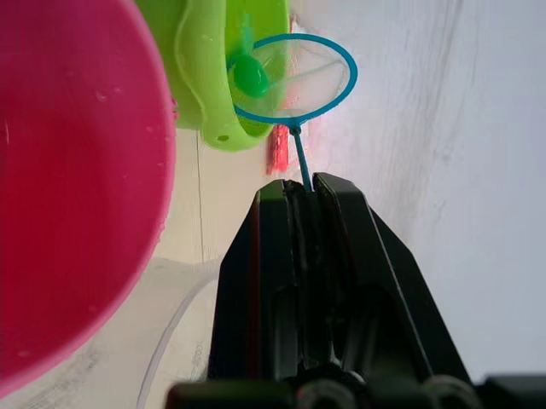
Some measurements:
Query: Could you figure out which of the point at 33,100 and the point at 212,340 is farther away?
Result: The point at 33,100.
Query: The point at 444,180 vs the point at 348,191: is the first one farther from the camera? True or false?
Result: True.
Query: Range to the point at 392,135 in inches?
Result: 25 inches.
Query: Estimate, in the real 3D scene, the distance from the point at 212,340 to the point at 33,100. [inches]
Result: 5 inches.
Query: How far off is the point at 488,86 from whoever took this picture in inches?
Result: 23 inches.
